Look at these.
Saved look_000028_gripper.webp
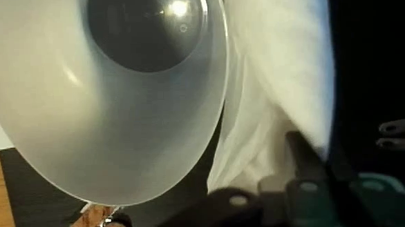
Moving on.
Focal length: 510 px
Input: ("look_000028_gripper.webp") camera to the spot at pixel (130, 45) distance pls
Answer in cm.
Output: 68.8
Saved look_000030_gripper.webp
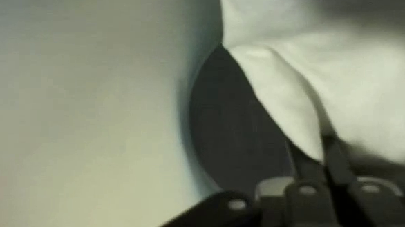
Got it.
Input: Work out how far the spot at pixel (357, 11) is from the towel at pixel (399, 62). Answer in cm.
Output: 2.8
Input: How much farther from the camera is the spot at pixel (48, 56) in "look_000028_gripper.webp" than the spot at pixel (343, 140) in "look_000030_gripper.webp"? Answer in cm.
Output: 33.8
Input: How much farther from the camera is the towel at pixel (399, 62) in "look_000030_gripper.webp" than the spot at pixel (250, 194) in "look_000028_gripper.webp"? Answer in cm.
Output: 8.0
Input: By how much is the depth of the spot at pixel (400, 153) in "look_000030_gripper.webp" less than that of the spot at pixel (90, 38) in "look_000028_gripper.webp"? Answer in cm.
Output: 47.3
